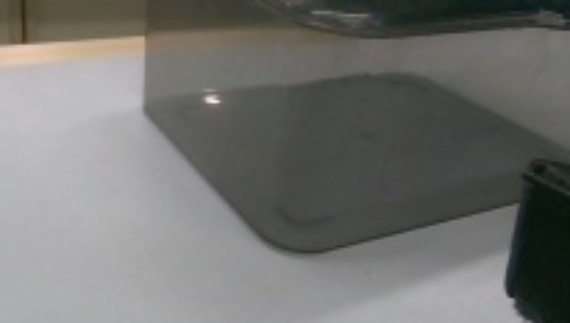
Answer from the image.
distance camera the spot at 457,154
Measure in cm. 27.4 cm
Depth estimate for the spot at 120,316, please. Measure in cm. 20.6 cm
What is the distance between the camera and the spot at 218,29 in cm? 26.0 cm
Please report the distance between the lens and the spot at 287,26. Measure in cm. 21.9 cm
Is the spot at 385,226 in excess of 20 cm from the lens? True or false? true
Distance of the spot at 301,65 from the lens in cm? 22.0 cm
